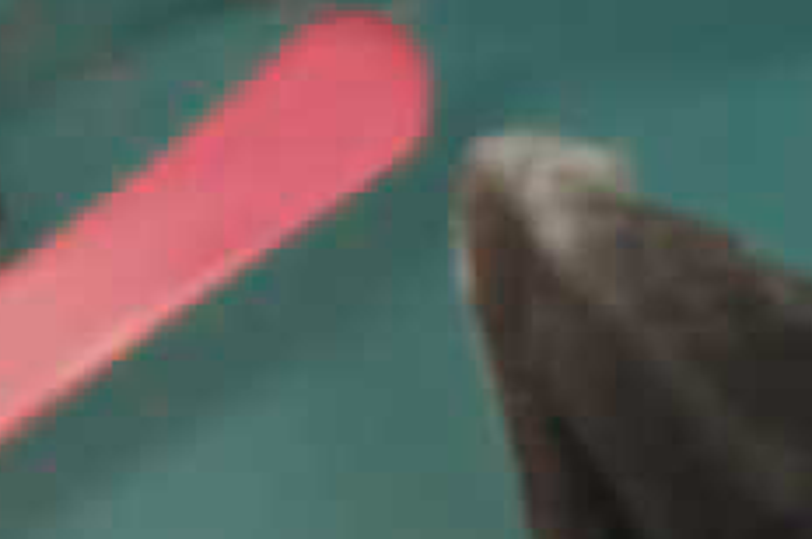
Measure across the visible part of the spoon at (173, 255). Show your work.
Actual size ≈ 1.4 cm
Edge pixels: (120, 188), (205, 295)
Size in pixels = √((205 - 120)² + (295 - 188)²) = 137 px
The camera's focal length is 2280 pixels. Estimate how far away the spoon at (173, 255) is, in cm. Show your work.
Depth = focal length · actual size / size in pixels = 2280 · 1.4 / 137 = 23.3 cm
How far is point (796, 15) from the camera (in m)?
0.281
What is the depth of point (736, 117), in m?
0.279
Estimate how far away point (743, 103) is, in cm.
28.0
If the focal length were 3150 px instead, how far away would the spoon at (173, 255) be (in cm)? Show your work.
Depth = focal length · actual size / size in pixels = 3150 · 1.4 / 137 = 32.2 cm
